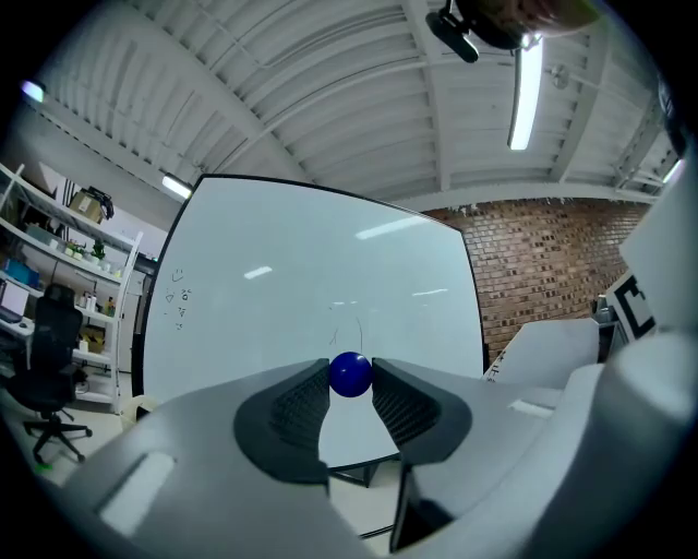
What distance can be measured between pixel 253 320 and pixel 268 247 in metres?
0.195

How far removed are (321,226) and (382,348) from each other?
1.305 feet

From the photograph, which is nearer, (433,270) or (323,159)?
(433,270)

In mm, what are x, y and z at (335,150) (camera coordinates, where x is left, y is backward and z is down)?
(135, -1411, -1286)

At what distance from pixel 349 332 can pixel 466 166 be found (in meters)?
2.123

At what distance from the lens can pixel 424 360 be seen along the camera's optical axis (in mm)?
454

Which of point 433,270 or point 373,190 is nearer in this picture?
point 433,270

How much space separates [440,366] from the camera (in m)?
0.464

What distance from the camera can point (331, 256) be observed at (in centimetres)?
46.4

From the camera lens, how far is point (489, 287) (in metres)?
1.158

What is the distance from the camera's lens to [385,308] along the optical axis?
0.466 metres

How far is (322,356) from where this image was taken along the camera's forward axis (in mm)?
377

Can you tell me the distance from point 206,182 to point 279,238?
36.2 centimetres

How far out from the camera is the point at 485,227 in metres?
1.288

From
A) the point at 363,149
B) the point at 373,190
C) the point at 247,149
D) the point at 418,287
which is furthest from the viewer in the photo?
the point at 373,190

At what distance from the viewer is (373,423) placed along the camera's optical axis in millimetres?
353

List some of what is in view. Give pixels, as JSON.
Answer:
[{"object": "small blue ball", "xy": [349, 375]}]

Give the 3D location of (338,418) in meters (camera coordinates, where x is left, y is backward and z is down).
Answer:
(0.025, -0.336, 0.353)
